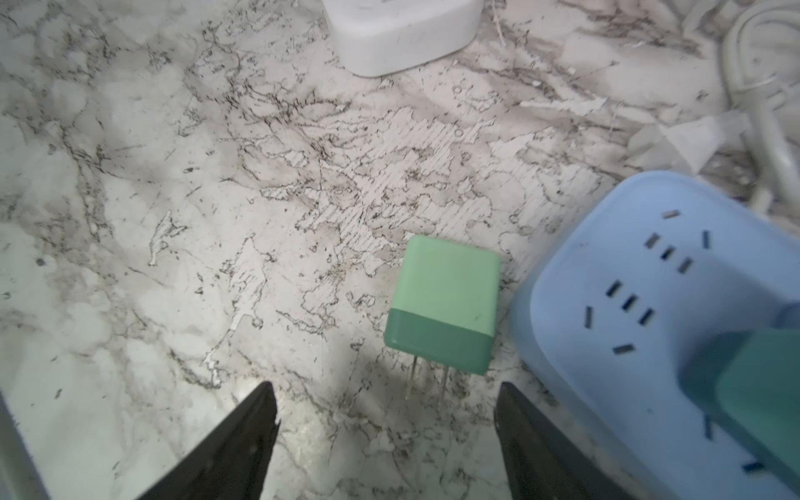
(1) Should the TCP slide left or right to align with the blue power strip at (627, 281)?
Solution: right
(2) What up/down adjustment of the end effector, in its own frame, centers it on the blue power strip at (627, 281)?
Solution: 2.9 cm up
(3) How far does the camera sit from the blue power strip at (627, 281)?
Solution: approximately 10.4 cm
